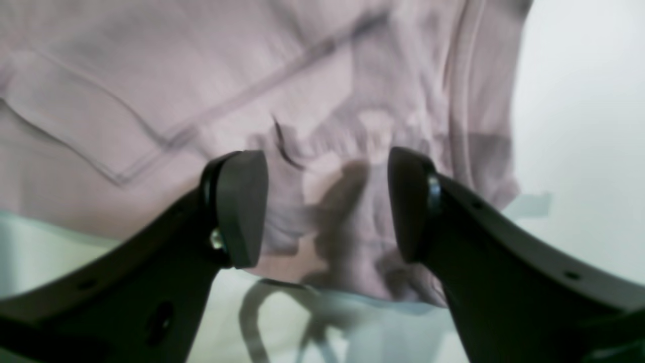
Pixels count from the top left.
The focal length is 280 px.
1. Quick one: depth of the spot at pixel column 315, row 166?
Roughly 14.5 cm.
2. Quick one: depth of the spot at pixel column 12, row 51?
Roughly 15.0 cm.
3. Quick one: depth of the spot at pixel column 102, row 42?
Roughly 14.8 cm.
4. Quick one: depth of the spot at pixel column 290, row 249?
Roughly 15.0 cm.
5. Quick one: depth of the spot at pixel column 390, row 83?
Roughly 14.0 cm.
